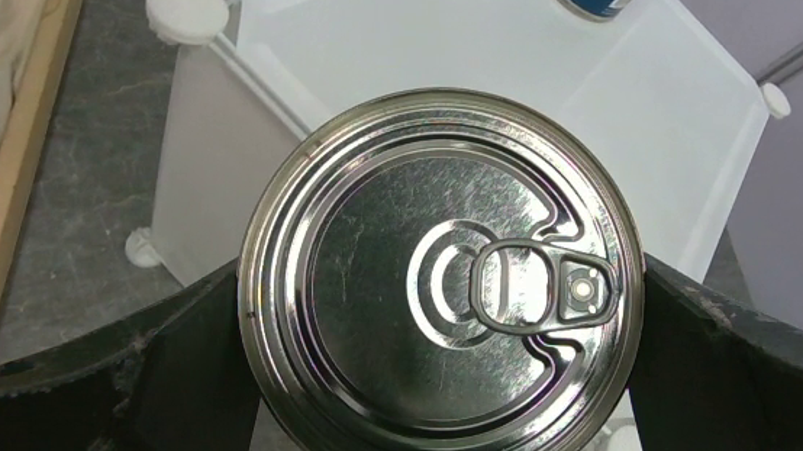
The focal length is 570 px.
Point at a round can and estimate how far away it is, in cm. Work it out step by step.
Position in the image: (439, 263)
Edges: (239, 295), (642, 295)
Span in pixels = 642 − 239 = 403 px
True span ≈ 8.2 cm
Depth = focal length × true span ÷ span in pixels = 570 × 8.2 ÷ 403 = 11.6 cm
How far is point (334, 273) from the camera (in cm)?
11.6
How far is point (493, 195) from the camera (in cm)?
11.9
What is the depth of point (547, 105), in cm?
36.9
